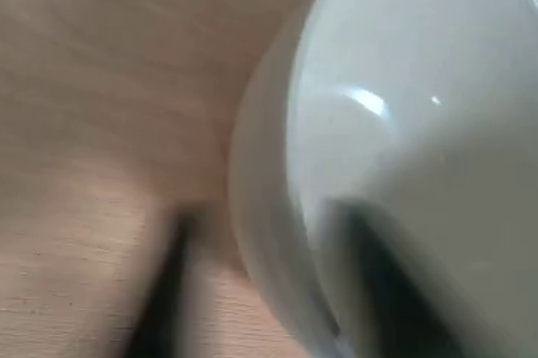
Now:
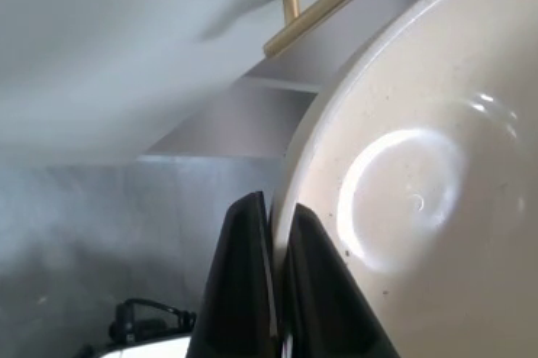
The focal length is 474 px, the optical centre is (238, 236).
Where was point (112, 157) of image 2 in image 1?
hidden
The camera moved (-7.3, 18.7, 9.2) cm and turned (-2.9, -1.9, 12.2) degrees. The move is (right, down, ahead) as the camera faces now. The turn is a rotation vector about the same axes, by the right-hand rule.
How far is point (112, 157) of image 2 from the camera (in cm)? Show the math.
In image 1: hidden, so can't triangulate
Depth by eye: about 67.2 cm
